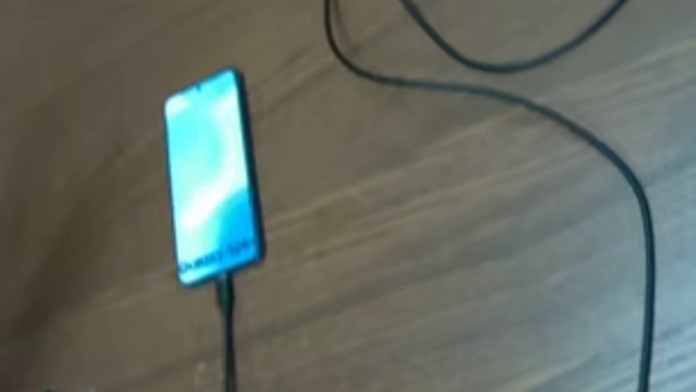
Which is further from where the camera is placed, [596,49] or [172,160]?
[172,160]

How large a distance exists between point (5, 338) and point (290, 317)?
28.7 centimetres

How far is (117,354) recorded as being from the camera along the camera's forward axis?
1.976 ft

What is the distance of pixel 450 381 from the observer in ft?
1.472

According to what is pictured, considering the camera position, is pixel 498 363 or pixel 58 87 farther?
pixel 58 87

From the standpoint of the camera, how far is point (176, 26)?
2.162ft

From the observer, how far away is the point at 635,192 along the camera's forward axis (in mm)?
412

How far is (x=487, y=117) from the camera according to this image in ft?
1.563

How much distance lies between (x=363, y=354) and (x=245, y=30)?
28.3 cm

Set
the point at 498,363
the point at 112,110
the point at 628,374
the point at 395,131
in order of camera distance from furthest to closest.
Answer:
the point at 112,110, the point at 395,131, the point at 498,363, the point at 628,374

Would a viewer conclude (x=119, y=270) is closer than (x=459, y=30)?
No

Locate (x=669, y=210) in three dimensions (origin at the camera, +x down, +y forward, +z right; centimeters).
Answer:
(0.9, 39.9, 18.3)

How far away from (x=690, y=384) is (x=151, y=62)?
0.499 meters

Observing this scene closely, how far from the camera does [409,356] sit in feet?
1.536

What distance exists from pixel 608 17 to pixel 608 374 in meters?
0.220

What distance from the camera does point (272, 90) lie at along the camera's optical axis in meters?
0.582

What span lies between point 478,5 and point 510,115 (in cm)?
8.7

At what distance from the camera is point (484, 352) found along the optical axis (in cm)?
44.1

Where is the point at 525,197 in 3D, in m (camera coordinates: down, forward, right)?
(0.001, 0.449, 0.111)

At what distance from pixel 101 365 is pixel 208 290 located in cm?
11.2

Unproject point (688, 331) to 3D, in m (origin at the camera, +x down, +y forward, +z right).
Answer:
(0.074, 0.380, 0.184)

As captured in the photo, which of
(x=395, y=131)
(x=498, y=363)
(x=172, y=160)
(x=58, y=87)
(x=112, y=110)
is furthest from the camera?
(x=58, y=87)

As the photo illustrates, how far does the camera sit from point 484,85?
0.483 metres
